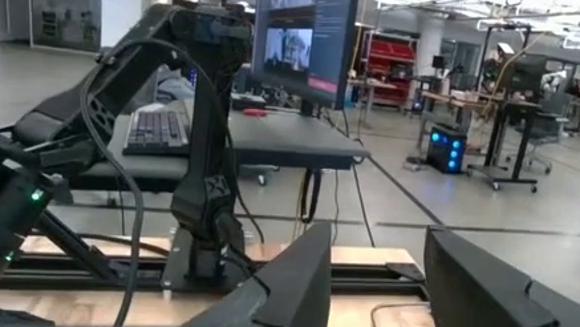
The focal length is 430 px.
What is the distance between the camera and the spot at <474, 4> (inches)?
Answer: ~206.9 inches.
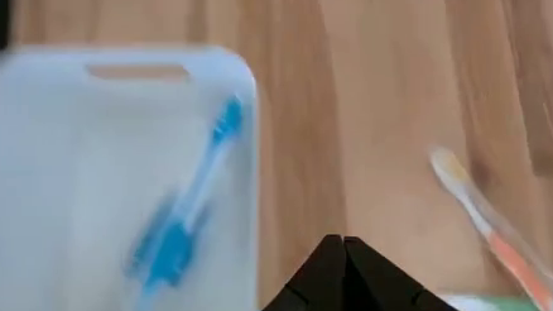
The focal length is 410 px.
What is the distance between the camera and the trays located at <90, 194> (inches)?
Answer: ~10.8 inches.
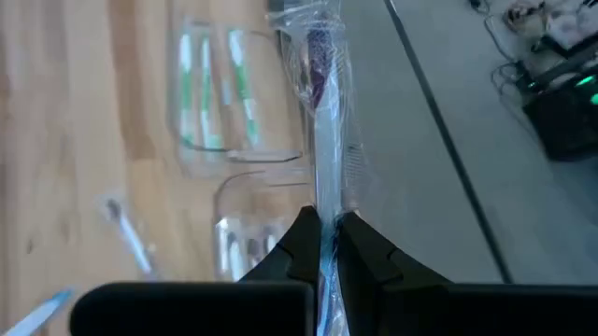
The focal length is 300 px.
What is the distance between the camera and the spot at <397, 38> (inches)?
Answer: ~81.9 inches.
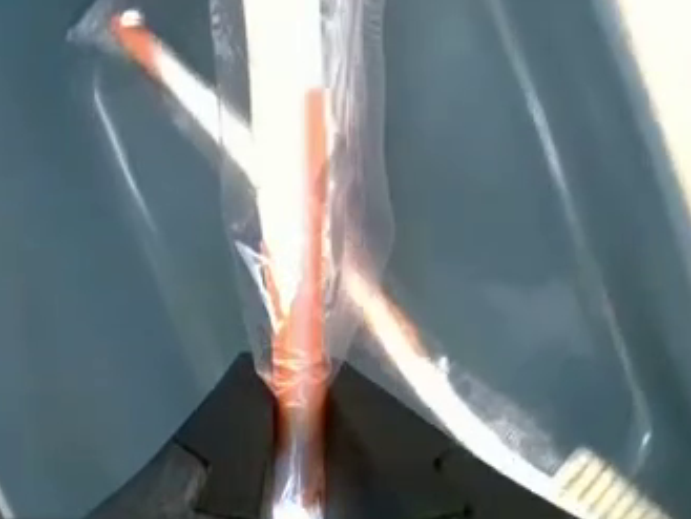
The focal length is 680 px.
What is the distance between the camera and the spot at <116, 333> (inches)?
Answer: ~7.0 inches.
